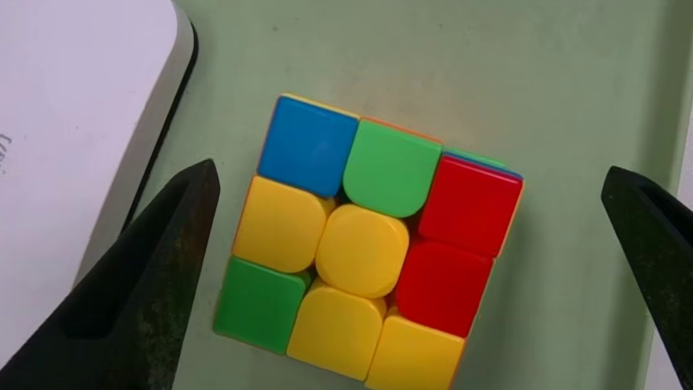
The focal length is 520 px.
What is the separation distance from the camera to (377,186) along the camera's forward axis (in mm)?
109

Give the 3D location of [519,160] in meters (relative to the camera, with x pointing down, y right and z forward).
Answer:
(-0.011, 0.054, 0.159)

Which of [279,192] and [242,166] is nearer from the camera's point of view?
[279,192]

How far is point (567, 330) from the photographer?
0.16 m

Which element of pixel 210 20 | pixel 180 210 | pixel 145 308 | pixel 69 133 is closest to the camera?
pixel 145 308

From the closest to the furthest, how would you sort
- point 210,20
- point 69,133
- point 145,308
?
point 145,308, point 69,133, point 210,20

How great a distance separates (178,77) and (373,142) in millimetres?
74

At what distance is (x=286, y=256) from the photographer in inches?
4.44

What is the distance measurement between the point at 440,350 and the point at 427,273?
1.7cm

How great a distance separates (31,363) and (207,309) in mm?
106

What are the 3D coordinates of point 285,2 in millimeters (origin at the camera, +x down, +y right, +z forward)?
(-60, -19, 163)

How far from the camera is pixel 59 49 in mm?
143

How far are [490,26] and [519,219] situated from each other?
60 mm

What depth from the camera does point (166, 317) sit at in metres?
0.09

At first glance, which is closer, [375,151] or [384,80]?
[375,151]

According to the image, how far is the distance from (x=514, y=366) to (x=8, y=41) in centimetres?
17.6

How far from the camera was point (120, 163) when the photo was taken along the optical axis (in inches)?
5.68

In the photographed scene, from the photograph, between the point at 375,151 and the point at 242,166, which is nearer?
the point at 375,151

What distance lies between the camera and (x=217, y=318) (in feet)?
0.38

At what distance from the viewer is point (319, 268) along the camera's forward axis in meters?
0.11

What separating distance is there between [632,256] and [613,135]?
2.38 inches

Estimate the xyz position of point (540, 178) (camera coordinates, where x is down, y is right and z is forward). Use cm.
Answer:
(-0.5, 6.1, 15.9)

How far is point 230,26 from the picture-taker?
0.17m
